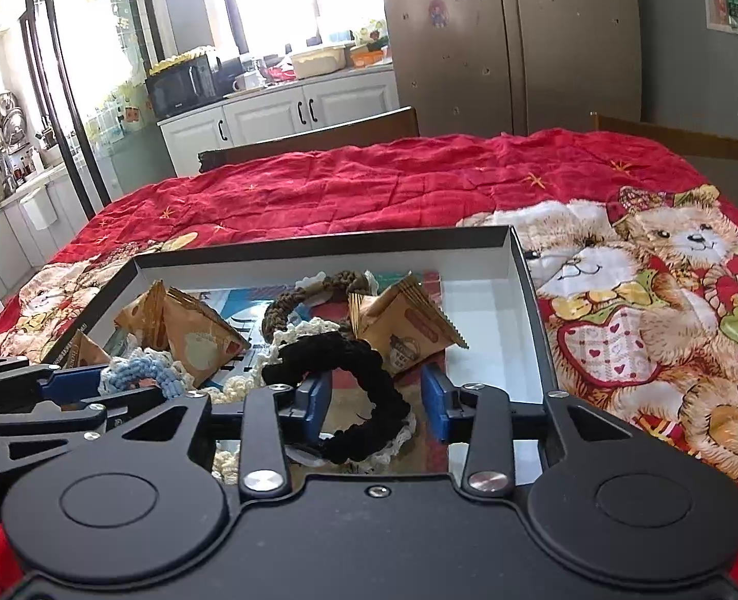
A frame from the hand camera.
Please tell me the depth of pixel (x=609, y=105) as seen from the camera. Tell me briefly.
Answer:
Pixel (x=609, y=105) lies at roughly 40.2 in from the camera.
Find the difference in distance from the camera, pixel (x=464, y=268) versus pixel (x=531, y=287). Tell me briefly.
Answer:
Pixel (x=464, y=268) sits deeper in the scene than pixel (x=531, y=287), by 2.6 in.
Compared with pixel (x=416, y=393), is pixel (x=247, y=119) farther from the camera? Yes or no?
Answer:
yes
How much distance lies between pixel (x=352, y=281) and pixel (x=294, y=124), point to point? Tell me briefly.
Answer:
A straight line from pixel (x=352, y=281) to pixel (x=294, y=124) would be 65.6 in long.
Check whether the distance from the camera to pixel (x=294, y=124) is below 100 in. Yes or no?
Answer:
yes
